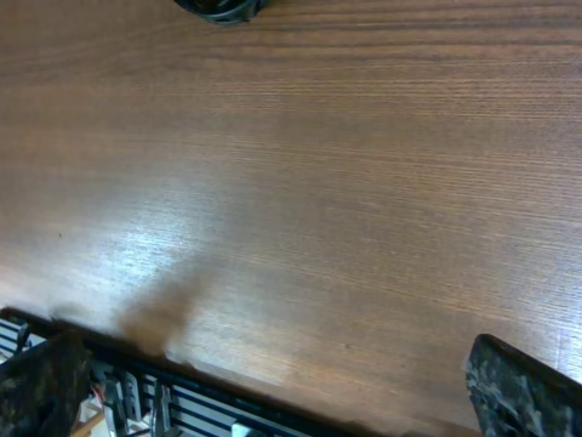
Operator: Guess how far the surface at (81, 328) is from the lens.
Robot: I'd estimate 503 mm.
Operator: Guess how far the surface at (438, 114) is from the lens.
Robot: I'd estimate 266 mm.
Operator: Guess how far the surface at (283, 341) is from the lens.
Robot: I'd estimate 370 mm.
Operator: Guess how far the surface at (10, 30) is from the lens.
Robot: I'd estimate 417 mm.
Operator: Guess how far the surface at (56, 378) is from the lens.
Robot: I'd estimate 81 mm.
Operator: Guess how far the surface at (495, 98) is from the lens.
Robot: I'd estimate 251 mm.
